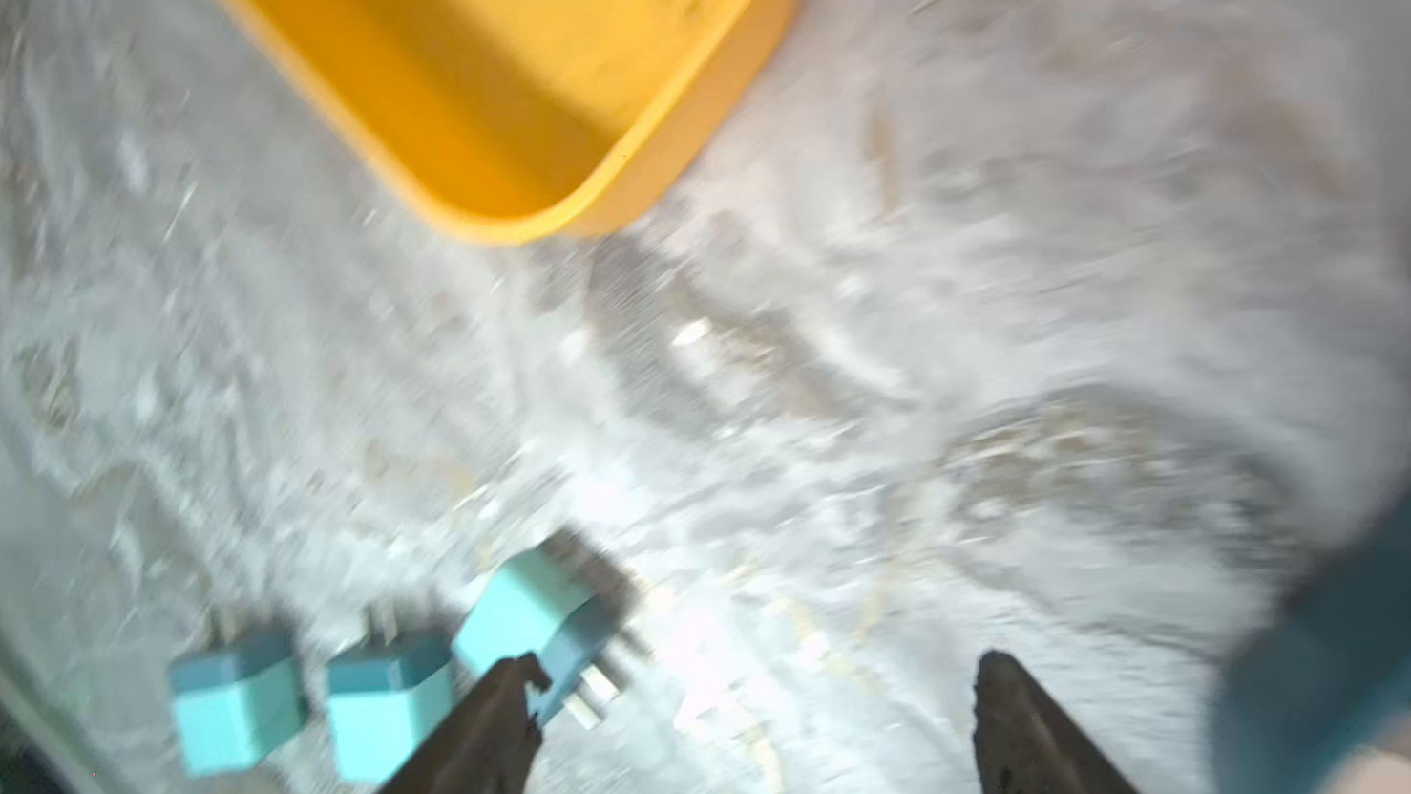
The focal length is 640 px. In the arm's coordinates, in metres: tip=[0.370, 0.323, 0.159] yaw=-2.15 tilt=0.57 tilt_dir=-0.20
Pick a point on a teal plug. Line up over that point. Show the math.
Teal plug: at (238, 694)
Where the gripper would land: (859, 507)
Error right in the picture: about -0.253 m
Error up in the picture: about -0.081 m
Picture right, in the arm's axes = (cos(yaw), sin(yaw)) = (cos(-2.15), sin(-2.15)) = (-0.547, -0.837)
Picture up, in the arm's axes = (-sin(yaw), cos(yaw)) = (0.837, -0.547)
Move = error right * picture right + error up * picture up = -0.253 * (-0.547, -0.837) + (-0.081) * (0.837, -0.547) = (0.071, 0.256) m
Target = tip + move = (0.370, 0.323) + (0.071, 0.256) = (0.441, 0.579) m
Length of the move = sqrt(0.071^2 + 0.256^2) = 0.266 m
Already lined up (within 0.02 m)? 0.266 >= 0.02, so no
